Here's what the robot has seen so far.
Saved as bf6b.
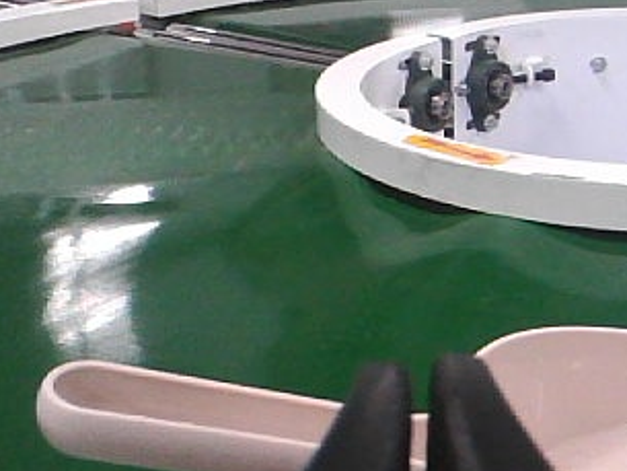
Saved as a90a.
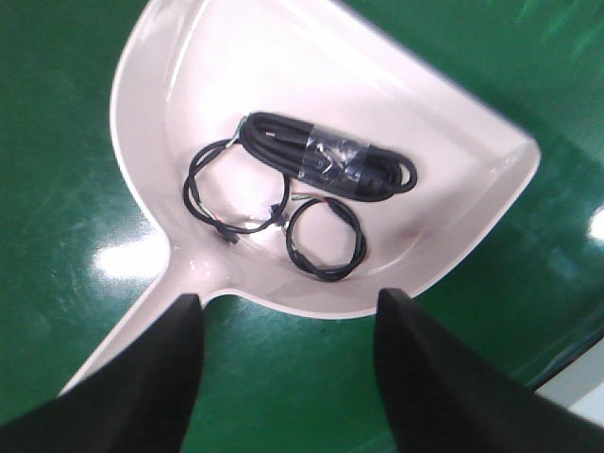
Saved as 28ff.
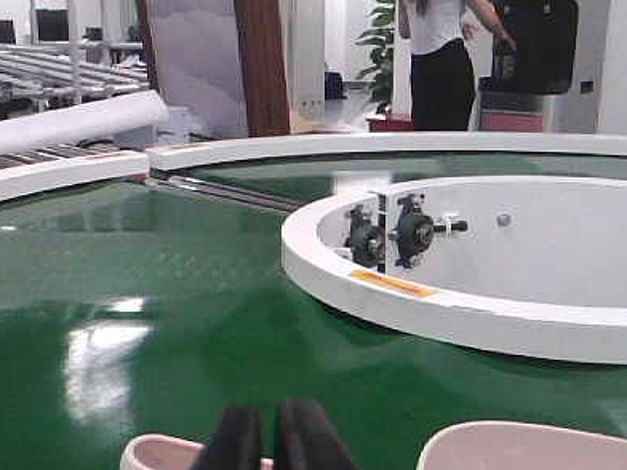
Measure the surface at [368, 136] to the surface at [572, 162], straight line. ~40.4 cm
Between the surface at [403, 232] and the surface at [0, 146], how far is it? ~96.2 cm
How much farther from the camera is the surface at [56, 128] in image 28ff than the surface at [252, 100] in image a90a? 140.8 cm
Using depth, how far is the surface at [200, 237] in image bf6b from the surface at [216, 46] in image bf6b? ~61.4 cm
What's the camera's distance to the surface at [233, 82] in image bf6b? ~104.9 cm
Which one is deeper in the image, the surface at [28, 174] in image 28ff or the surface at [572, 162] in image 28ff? the surface at [572, 162] in image 28ff
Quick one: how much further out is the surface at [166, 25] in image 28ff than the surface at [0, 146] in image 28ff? ~54.5 cm
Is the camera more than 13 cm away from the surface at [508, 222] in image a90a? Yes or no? yes
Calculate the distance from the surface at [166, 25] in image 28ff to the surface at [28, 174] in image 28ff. ~109.0 cm
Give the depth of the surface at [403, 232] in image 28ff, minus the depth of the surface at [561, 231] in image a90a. 80.8 cm
